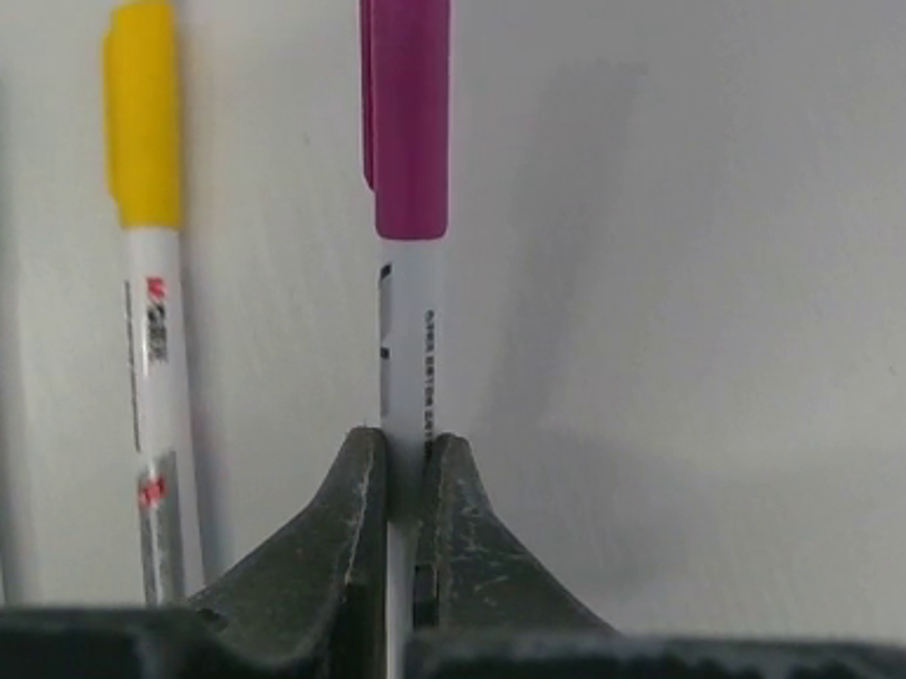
If I stand where the camera is, which way do I move my hand to go from the purple pen cap near (404, 15) to the yellow cap near (139, 43), left or right? left
From the camera's perspective, is 'to the right of the purple pen cap near (404, 15)' a wrong description of where the yellow cap near (139, 43) is? yes
